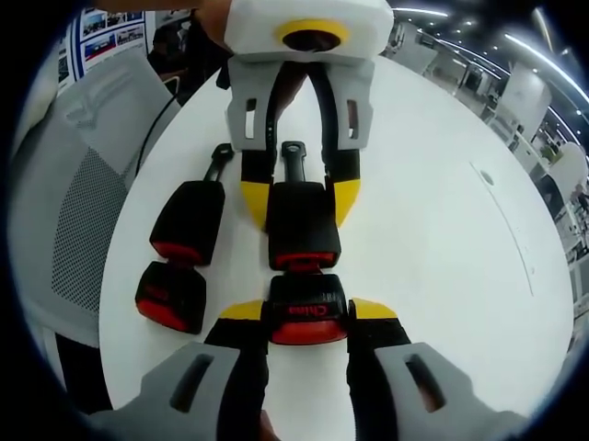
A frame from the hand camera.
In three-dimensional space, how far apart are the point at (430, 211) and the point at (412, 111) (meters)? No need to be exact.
About 0.29m
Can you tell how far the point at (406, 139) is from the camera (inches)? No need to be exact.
About 11in
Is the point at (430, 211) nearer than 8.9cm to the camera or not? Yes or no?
No
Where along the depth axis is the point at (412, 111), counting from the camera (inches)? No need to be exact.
About 14in
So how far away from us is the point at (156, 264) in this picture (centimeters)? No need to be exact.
About 12cm
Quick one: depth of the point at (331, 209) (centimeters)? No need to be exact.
About 15cm
